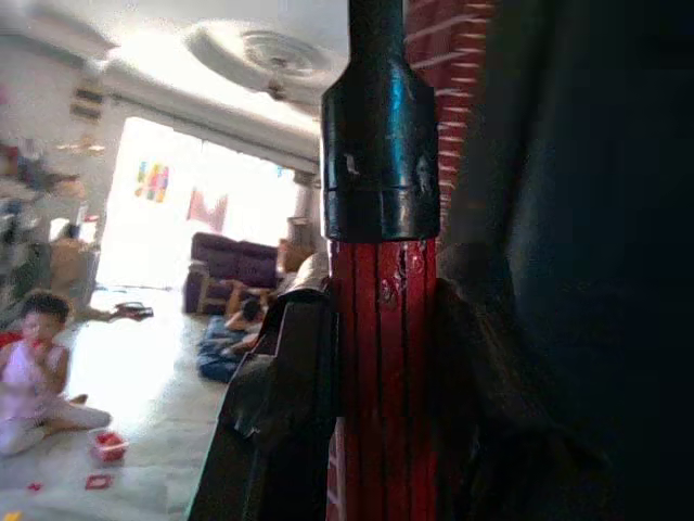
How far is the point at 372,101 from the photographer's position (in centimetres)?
7.7

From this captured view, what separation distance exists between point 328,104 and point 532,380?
0.06 metres

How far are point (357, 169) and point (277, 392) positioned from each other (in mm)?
40

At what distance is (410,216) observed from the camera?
0.260 ft

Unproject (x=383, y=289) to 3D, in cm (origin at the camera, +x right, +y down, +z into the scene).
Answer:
(0.6, 0.5, 8.0)

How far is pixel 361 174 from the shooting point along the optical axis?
0.08 metres

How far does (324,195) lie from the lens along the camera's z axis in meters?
0.08

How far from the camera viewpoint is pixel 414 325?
0.08m

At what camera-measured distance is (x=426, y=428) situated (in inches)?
3.36

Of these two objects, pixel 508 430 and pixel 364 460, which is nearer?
pixel 508 430

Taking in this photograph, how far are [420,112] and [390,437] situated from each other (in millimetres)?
61

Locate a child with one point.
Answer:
[39, 376]

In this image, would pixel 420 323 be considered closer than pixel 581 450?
No

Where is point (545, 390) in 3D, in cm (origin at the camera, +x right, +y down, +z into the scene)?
(2.7, 1.8, 6.1)

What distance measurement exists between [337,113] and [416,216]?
0.02m

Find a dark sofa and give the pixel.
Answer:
(234, 266)

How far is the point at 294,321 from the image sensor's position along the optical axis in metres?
0.08

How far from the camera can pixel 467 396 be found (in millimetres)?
64

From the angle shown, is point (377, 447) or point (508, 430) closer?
point (508, 430)
